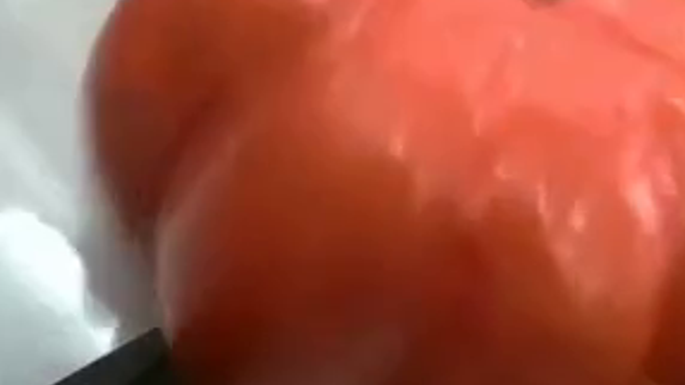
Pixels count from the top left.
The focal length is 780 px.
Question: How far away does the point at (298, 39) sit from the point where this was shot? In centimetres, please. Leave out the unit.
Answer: 7.5

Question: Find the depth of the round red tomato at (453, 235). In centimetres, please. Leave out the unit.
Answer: 6.8

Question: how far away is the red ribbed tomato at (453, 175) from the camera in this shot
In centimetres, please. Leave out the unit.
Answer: 6.8

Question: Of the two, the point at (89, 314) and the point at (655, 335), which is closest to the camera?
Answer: point at (655, 335)

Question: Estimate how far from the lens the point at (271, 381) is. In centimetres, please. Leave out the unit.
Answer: 8.4

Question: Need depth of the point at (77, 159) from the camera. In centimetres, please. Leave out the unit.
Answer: 12.5

